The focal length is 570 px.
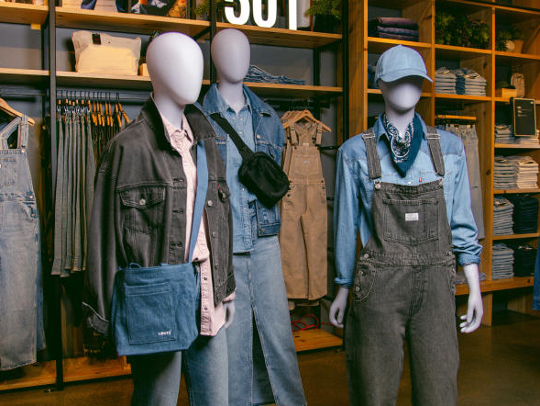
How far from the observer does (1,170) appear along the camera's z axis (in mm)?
3440

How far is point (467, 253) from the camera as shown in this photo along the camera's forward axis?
218 centimetres

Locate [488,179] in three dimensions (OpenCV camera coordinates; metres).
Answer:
(1.97, -0.21, 5.19)

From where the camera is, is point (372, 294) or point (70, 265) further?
point (70, 265)

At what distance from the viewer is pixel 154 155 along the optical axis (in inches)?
69.3

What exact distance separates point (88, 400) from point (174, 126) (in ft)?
7.65

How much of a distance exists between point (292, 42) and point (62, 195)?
221cm

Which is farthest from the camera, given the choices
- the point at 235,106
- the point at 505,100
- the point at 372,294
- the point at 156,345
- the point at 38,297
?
the point at 505,100

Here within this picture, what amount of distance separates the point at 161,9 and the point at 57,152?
4.10 ft

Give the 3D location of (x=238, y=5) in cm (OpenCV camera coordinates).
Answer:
(-23, -144, 415)

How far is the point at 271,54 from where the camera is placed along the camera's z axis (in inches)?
188

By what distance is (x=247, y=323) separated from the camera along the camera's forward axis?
2426mm

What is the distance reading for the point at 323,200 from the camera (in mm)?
4271

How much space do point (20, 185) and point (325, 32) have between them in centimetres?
253

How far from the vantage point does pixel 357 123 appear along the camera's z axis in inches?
184

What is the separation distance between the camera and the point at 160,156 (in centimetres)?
178

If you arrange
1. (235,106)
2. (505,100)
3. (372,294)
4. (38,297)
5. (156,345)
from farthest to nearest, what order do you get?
(505,100), (38,297), (235,106), (372,294), (156,345)

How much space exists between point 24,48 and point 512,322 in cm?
474

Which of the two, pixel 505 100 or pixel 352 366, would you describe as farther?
pixel 505 100

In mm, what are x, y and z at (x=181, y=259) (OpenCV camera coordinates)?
(-271, 172, 1751)

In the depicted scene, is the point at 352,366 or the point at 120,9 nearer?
the point at 352,366

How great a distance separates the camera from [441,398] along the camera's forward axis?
2049 mm

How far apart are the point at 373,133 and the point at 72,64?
2716mm
